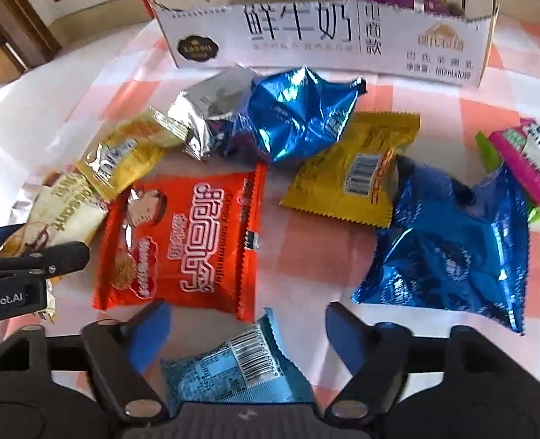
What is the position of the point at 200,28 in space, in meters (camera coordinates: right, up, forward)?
(-0.057, 0.162, 0.262)

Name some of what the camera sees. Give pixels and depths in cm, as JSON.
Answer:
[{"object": "light-blue packet", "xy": [234, 375], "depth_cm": 15.5}]

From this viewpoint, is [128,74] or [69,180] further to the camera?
[128,74]

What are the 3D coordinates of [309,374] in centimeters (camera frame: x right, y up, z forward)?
(2.1, -8.0, 16.7)

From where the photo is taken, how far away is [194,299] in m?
0.179

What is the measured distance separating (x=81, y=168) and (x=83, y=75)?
0.944 meters

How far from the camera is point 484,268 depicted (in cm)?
13.2

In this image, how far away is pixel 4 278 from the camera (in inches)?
4.70

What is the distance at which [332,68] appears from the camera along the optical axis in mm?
266

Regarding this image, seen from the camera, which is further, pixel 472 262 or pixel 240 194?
pixel 240 194

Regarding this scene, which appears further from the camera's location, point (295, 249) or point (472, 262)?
point (295, 249)

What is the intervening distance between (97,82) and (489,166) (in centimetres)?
39.6

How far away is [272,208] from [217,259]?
0.052 meters

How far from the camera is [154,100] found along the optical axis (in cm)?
30.1

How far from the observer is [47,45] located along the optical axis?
3.457 feet

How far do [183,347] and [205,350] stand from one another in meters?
0.014

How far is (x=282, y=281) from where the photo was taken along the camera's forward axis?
0.634 ft

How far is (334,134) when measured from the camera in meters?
0.188
